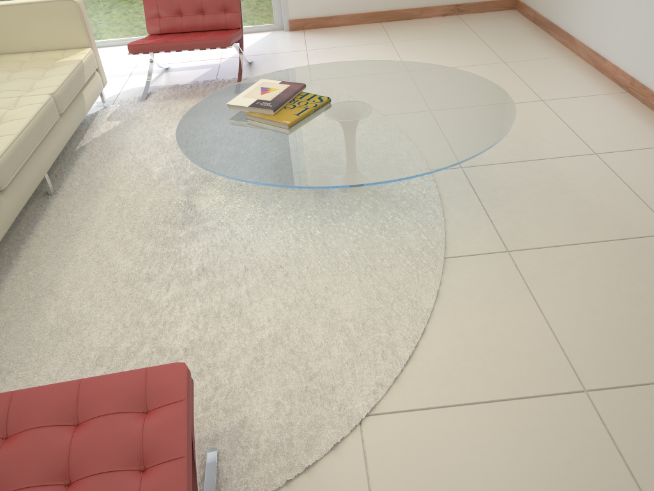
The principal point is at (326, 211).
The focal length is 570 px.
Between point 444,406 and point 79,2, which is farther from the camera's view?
point 79,2

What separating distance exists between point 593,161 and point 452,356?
5.00 feet

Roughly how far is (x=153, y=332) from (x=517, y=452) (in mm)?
1285

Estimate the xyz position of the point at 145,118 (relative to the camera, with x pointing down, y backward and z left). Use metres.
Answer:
(-0.61, -3.69, 1.18)

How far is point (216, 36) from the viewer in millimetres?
3836

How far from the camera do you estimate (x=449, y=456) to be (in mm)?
1589

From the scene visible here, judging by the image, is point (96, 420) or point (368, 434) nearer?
point (96, 420)

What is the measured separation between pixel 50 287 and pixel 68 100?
1265 mm

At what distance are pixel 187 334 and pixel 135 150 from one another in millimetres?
1625

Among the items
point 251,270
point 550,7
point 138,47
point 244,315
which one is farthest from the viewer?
point 550,7

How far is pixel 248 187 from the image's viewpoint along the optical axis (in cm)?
287

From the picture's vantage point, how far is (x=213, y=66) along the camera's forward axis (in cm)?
445

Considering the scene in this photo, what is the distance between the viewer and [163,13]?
408 centimetres

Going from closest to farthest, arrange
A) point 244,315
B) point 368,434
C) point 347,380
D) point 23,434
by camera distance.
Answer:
point 23,434 → point 368,434 → point 347,380 → point 244,315

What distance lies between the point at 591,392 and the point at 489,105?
131cm

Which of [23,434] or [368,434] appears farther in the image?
[368,434]

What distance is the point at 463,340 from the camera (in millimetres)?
1937

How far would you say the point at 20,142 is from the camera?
8.42ft

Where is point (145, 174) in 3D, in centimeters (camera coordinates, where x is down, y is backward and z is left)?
(-21, -307, 99)

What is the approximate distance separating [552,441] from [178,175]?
7.19 feet

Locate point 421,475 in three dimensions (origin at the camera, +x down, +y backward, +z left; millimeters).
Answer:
(720, -1549, -260)

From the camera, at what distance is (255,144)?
2.38 metres

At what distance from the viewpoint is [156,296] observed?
223 cm
